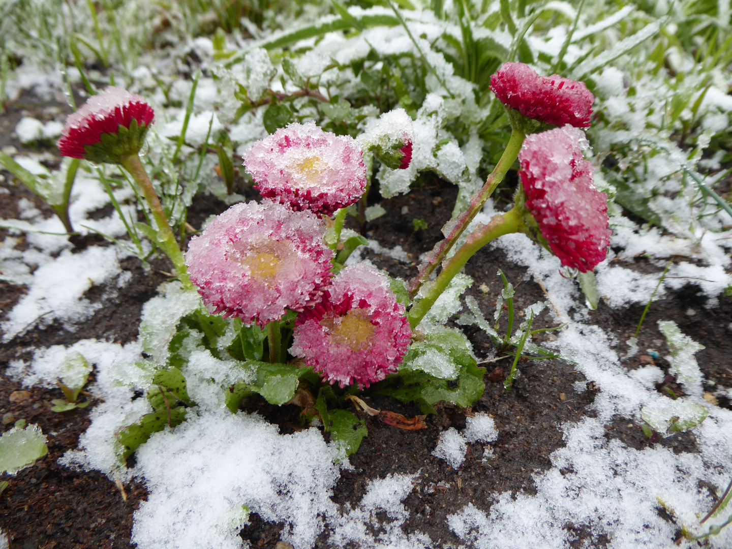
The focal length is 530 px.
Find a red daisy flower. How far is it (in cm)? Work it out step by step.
Position in the image: (565, 196)
Opposite edges: (543, 131), (590, 269)
Apparent span = √((590 - 543)² + (269 - 131)²) = 146 px
True span ≈ 3.6 cm
Distance = focal length × true span / apparent span = 530 × 3.6 / 146 = 13.1 cm
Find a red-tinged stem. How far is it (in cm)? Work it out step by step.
Position in the image: (468, 212)
Opposite edges: (410, 297), (524, 133)
Apparent span = √((524 - 410)² + (297 - 133)²) = 200 px
True span ≈ 6.4 cm
Distance = focal length × true span / apparent span = 530 × 6.4 / 200 = 17.0 cm
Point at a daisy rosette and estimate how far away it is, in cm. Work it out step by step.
Position in the image: (260, 262)
Opposite edges: (188, 271), (332, 252)
Apparent span = √((332 - 188)² + (271 - 252)²) = 145 px
True span ≈ 3.8 cm
Distance = focal length × true span / apparent span = 530 × 3.8 / 145 = 13.9 cm
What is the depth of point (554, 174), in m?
0.128
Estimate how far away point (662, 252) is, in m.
0.242
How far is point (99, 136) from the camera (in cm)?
16.0
